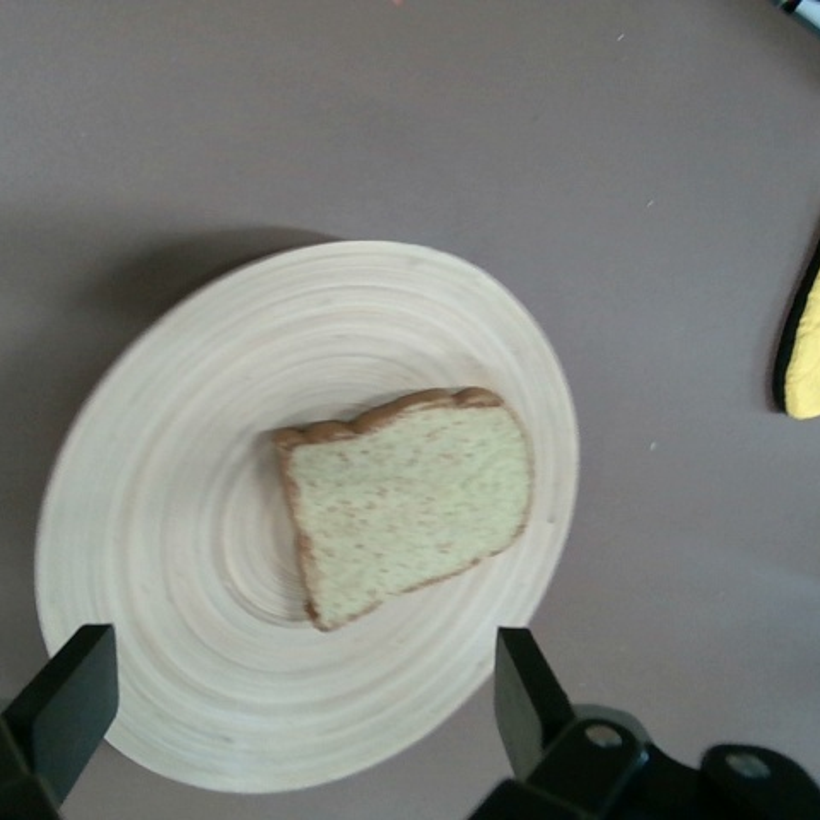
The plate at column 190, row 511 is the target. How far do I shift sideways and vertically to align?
left: 2.7 inches, up: 0.0 inches
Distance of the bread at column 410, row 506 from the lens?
approx. 14.5 inches
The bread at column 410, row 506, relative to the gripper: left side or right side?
right
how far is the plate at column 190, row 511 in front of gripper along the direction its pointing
approx. 6.5 inches
